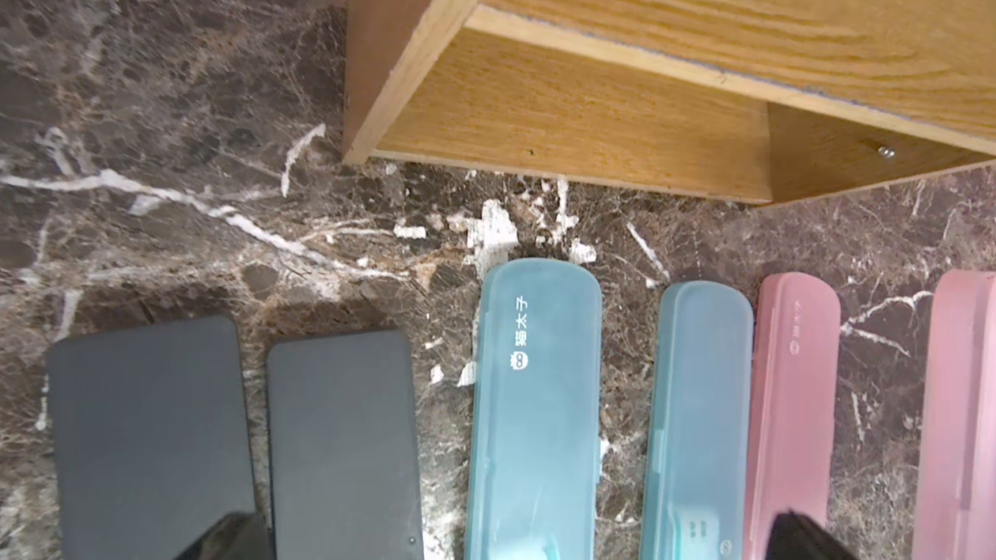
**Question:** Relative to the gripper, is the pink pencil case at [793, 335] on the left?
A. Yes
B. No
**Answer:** B

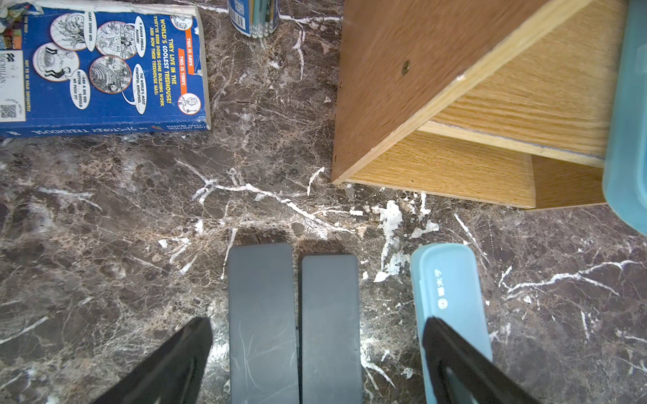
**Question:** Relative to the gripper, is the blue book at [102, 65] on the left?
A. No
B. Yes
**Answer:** B

